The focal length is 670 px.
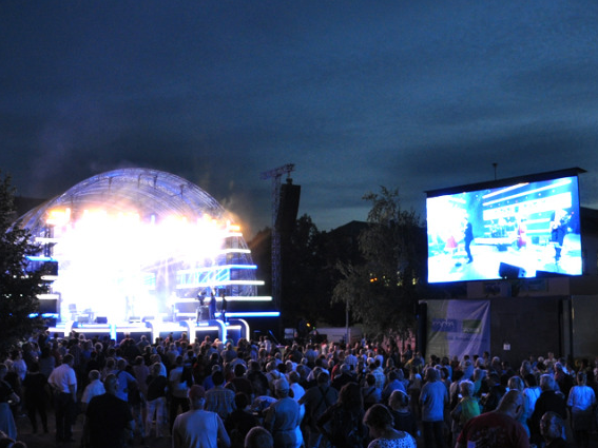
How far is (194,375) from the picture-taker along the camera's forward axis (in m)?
13.1

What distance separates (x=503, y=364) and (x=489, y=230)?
1017cm

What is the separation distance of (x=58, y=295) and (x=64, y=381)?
21257 mm

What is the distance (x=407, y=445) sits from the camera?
5.20 m

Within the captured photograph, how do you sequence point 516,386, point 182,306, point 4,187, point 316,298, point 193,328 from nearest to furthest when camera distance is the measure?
1. point 516,386
2. point 4,187
3. point 193,328
4. point 182,306
5. point 316,298

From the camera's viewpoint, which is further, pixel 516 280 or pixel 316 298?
pixel 316 298

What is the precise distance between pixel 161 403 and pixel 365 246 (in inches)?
953

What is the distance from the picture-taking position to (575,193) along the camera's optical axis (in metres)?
23.7

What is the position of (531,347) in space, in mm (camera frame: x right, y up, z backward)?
(8228, -4380, -23743)

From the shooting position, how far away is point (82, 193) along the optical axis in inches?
1526

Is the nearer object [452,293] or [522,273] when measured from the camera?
[522,273]

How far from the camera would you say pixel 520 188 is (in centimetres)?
2536

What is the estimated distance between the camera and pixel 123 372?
12.2 meters

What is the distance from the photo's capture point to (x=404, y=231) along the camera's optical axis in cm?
3593

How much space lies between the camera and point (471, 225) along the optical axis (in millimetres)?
27059

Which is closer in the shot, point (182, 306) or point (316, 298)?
point (182, 306)

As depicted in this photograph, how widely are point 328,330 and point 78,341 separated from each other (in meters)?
27.9

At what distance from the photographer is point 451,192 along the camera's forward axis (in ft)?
91.7

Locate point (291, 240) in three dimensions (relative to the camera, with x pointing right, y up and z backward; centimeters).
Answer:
(-67, -151, -5967)

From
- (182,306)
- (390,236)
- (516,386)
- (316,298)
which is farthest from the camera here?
(316,298)

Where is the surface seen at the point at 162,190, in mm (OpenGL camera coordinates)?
(-8517, 2107, -41711)

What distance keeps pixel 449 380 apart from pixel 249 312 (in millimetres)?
25411

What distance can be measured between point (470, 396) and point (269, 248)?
183 ft
